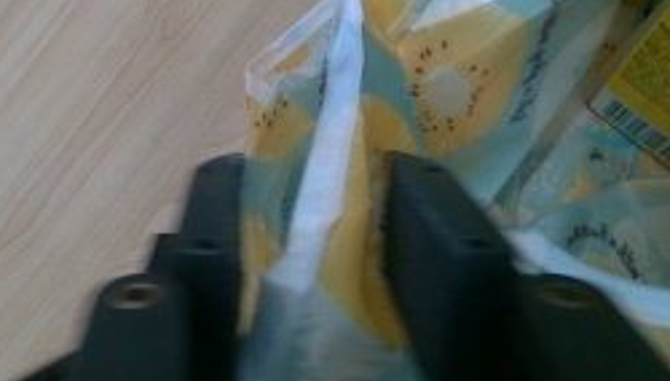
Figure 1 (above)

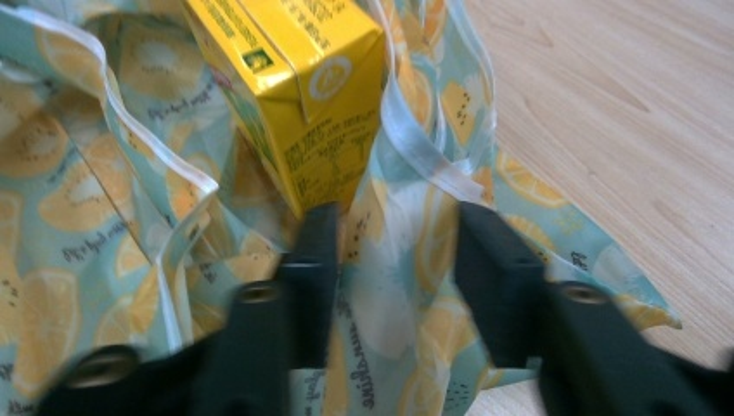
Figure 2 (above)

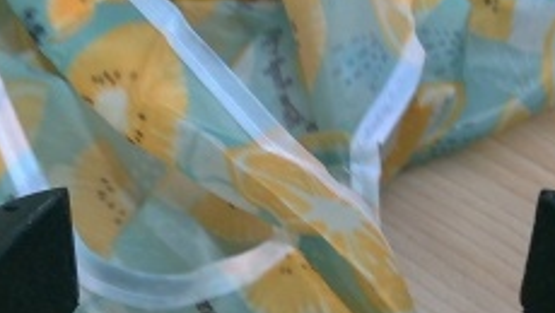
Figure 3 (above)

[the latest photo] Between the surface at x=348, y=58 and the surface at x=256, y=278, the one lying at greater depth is the surface at x=348, y=58.
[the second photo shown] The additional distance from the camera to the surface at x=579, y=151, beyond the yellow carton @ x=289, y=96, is four inches.
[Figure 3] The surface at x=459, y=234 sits six inches from the camera.
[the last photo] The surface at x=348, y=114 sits five inches from the camera.
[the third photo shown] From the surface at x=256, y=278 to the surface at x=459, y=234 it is three inches.
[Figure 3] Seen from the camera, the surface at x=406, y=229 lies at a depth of six inches.
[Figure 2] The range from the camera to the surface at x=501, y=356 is three inches.
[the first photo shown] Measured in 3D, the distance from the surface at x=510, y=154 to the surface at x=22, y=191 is eight inches.
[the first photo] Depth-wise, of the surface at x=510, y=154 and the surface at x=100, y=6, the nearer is the surface at x=510, y=154.
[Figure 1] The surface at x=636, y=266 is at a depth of eight inches.
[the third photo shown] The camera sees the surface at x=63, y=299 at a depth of three inches.
